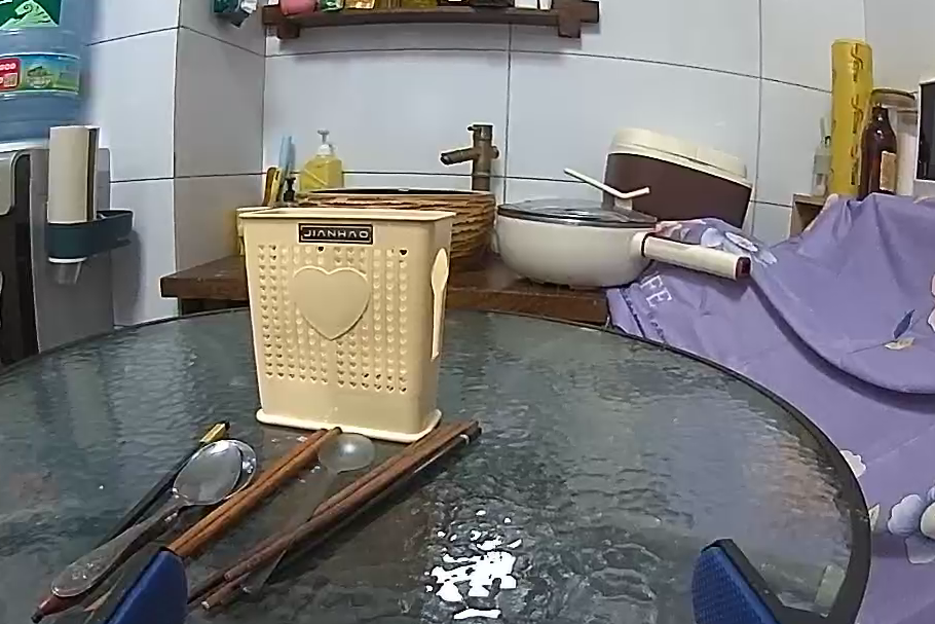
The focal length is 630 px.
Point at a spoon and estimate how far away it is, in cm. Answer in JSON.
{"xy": [222, 468], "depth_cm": 35.5}
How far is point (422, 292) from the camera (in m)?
0.409
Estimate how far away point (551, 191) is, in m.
1.390
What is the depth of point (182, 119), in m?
1.093
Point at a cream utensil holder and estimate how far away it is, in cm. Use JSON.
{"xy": [347, 287], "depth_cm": 41.6}
